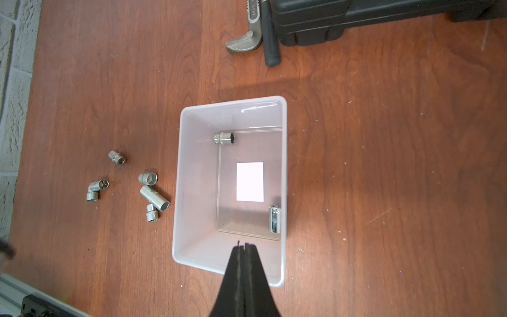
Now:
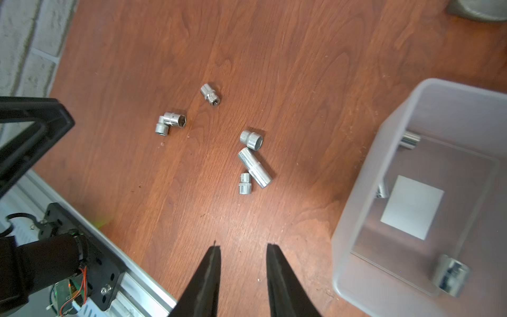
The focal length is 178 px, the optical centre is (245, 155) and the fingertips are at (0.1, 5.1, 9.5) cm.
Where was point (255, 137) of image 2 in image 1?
[146, 175]
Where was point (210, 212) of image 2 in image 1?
[139, 246]
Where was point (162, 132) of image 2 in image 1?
[92, 198]
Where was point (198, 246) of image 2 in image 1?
[136, 278]
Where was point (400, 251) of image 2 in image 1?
[254, 217]
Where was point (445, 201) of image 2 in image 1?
[265, 168]
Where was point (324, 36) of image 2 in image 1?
[174, 91]
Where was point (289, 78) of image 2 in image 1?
[162, 125]
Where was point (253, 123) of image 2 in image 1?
[149, 165]
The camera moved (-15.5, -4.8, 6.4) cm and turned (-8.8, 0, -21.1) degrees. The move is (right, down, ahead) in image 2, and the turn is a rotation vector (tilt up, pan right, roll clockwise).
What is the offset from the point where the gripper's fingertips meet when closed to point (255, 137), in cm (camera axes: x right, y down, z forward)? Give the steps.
Match in image 1: (146, 175)
Lens distortion: small
Without the rotation = (146, 175) rotated by (8.8, 0, 21.1) degrees = (149, 111)
Parallax in x = 149 - 255 = -106 px
Pixels from centre = 149 - 245 = -96 px
Depth = (focal length · move right - pixels from centre · move ahead) / parallax = (178 · (-15.5) - (-96) · 6.4) / (-106) = (-2759 - (-614.4)) / (-106) = -2144.6 / (-106) = 20.2 cm
Right of the camera = (x - centre x) · depth / focal length = (255 - 245) · 20.2 / 178 = 1.1 cm
Down from the camera = (y - centre y) · depth / focal length = (137 - 155) · 20.2 / 178 = -2.0 cm
From the fingertips = (right, down, depth) - fingertips = (1.1, -2.0, 20.2) - (0.1, 5.1, 9.5) = (1.0, -7.1, 10.7) cm
Between the fingers? no
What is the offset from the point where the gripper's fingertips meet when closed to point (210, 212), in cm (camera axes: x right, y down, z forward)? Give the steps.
Match in image 1: (139, 246)
Lens distortion: small
Without the rotation = (139, 246) rotated by (8.8, 0, 21.1) degrees = (124, 173)
Parallax in x = 124 - 210 = -86 px
Pixels from centre = 124 - 245 = -121 px
Depth = (focal length · move right - pixels from centre · move ahead) / parallax = (178 · (-15.5) - (-121) · 6.4) / (-86) = (-2759 - (-774.4)) / (-86) = -1984.6 / (-86) = 23.1 cm
Right of the camera ≈ -4.5 cm
Down from the camera ≈ 6.8 cm
From the fingertips = (right, down, depth) - fingertips = (-4.5, 6.8, 23.1) - (0.1, 5.1, 9.5) = (-4.6, 1.7, 13.6) cm
Between the fingers? no
